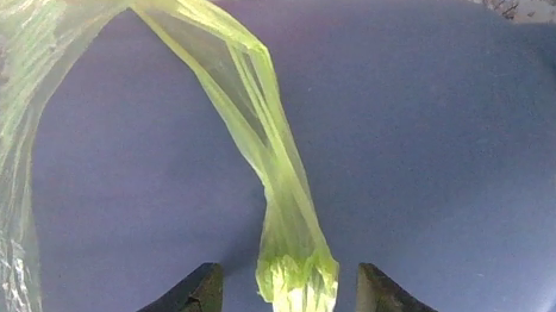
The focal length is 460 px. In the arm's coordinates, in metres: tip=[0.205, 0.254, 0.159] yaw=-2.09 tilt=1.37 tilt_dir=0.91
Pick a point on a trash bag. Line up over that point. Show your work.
Trash bag: at (0, 22)
Where the gripper would land: (286, 269)
Error right in the picture ~ -0.054 m
Error up in the picture ~ 0.067 m
Picture right, in the arm's axes = (cos(yaw), sin(yaw)) = (cos(-2.09), sin(-2.09)) = (-0.496, -0.868)
Picture up, in the arm's axes = (-sin(yaw), cos(yaw)) = (0.868, -0.496)
Move = error right * picture right + error up * picture up = -0.054 * (-0.496, -0.868) + 0.067 * (0.868, -0.496) = (0.085, 0.014) m
New position = tip + move = (0.205, 0.254) + (0.085, 0.014) = (0.290, 0.268) m
Distance to move = sqrt(0.085**2 + 0.014**2) = 0.086 m
Lined up already (within 0.02 m)? 0.086 >= 0.02, so no
